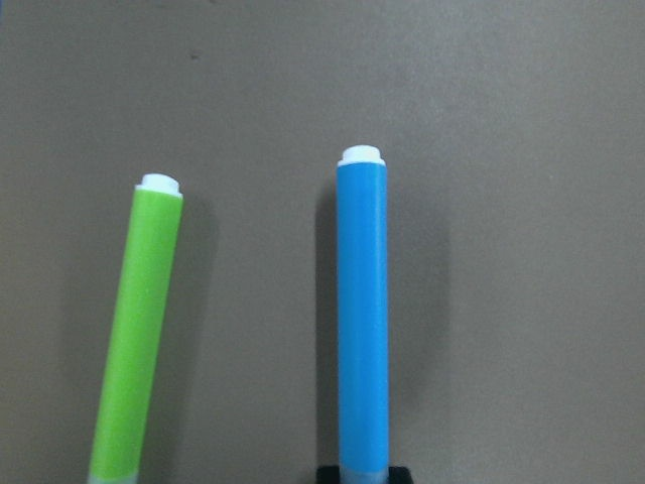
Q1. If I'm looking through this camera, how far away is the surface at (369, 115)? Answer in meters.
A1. It's 0.168 m away.

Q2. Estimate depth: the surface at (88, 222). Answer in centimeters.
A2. About 16.2 cm.

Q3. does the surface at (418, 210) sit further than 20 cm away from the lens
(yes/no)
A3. no

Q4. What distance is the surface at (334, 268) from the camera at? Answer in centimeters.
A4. I'd say 16.5 cm.

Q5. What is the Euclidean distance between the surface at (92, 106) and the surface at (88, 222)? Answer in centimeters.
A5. Around 4.1 cm.

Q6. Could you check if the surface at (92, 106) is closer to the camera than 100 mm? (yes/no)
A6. no

